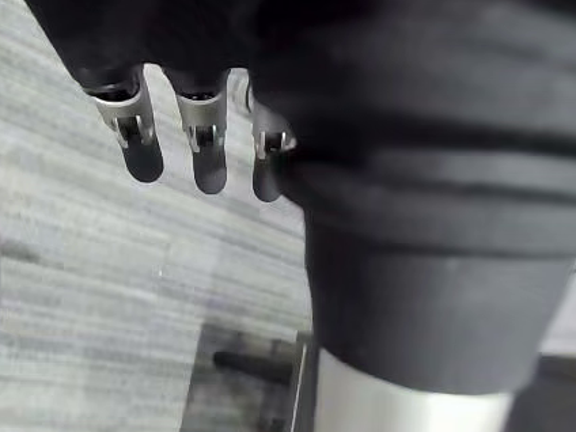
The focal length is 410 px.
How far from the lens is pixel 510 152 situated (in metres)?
0.05

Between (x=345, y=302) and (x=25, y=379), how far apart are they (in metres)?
0.57

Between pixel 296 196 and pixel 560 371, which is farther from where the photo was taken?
pixel 560 371

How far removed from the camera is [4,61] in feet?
1.66

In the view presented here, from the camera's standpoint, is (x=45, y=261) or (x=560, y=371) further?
(x=45, y=261)

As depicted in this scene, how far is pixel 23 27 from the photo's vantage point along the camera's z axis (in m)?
0.53

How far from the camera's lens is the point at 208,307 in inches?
25.71

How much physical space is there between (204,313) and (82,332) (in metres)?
0.19

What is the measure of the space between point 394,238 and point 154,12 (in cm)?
5.4

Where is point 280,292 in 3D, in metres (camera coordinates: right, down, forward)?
(-0.015, 0.144, 0.753)

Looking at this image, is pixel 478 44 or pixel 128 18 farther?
pixel 128 18

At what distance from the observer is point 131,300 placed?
1.877ft

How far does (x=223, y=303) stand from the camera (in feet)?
2.21

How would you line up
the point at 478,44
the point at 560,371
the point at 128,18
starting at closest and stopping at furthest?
1. the point at 478,44
2. the point at 128,18
3. the point at 560,371

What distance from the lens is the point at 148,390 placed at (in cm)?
57.2

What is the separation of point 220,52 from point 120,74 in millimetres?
35

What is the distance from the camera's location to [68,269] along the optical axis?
523mm

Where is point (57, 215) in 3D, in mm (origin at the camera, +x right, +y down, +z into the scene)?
(-310, -1, 523)

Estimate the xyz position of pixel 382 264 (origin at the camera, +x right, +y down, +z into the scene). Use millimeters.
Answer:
(13, 7, 56)

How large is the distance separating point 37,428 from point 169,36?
1.902ft

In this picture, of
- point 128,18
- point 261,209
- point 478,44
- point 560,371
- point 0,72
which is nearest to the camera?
point 478,44

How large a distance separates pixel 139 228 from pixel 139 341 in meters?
0.17

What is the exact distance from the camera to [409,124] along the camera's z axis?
50 millimetres
